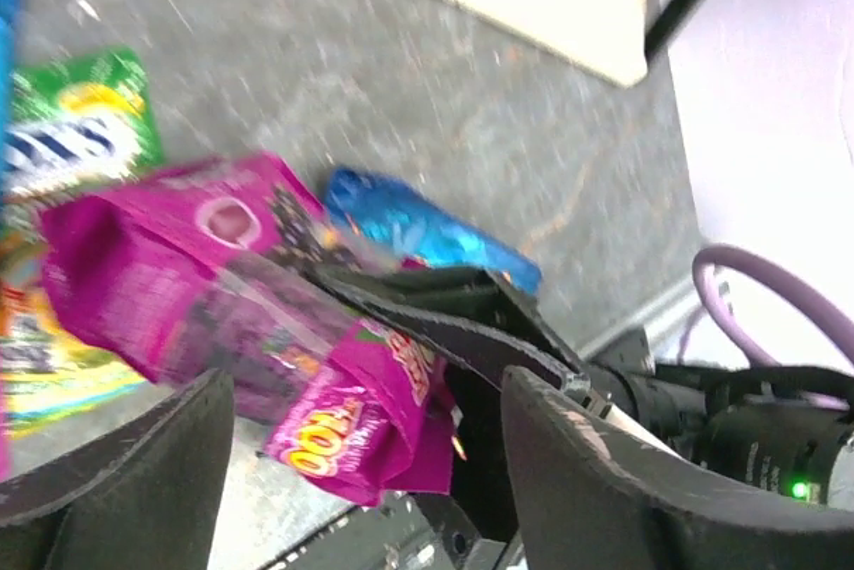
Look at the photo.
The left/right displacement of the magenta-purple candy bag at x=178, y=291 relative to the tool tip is 2.6 inches to the left.
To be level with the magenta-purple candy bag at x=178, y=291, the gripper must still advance 2.4 inches.
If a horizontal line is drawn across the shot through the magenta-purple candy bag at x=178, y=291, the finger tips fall below it.
